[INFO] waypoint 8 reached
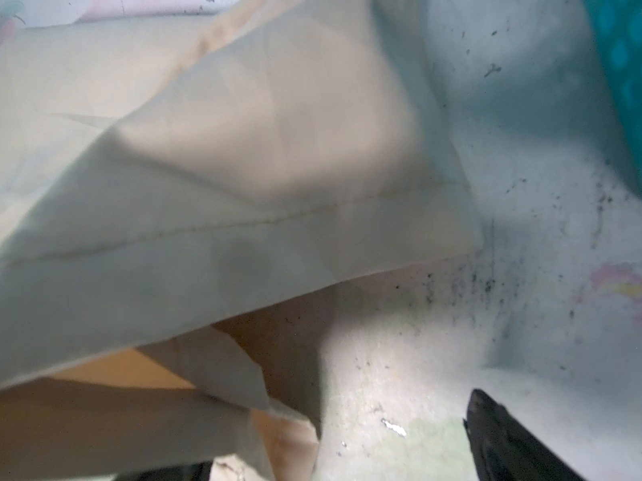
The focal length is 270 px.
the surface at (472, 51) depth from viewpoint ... 11 centimetres
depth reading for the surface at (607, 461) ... 9 centimetres
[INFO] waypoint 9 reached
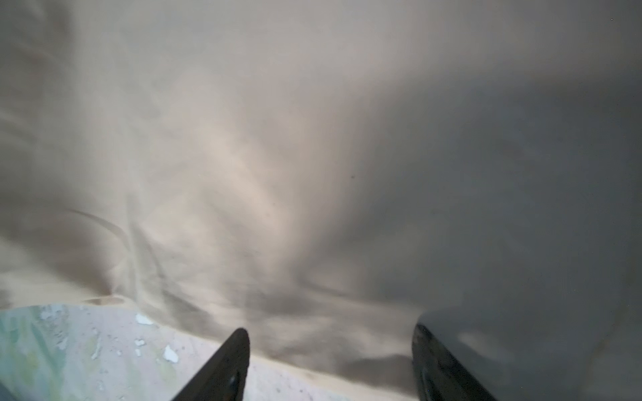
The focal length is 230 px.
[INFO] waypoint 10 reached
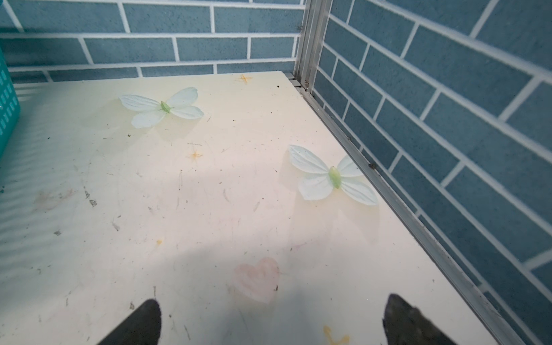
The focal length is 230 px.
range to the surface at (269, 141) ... 29 centimetres
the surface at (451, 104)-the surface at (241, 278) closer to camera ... the surface at (241, 278)
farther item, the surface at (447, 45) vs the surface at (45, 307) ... the surface at (447, 45)
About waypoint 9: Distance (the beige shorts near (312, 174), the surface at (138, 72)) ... 10 centimetres
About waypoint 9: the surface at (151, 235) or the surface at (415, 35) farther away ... the surface at (151, 235)
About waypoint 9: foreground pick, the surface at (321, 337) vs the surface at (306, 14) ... the surface at (306, 14)
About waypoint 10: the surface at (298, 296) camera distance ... 17 centimetres
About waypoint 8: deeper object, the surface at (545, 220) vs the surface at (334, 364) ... the surface at (334, 364)
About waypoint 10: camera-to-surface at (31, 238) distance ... 17 centimetres
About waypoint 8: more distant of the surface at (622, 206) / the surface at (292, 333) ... the surface at (292, 333)
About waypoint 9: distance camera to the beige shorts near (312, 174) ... 9 centimetres
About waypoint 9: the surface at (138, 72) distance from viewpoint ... 11 centimetres
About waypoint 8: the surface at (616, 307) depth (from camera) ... 9 centimetres
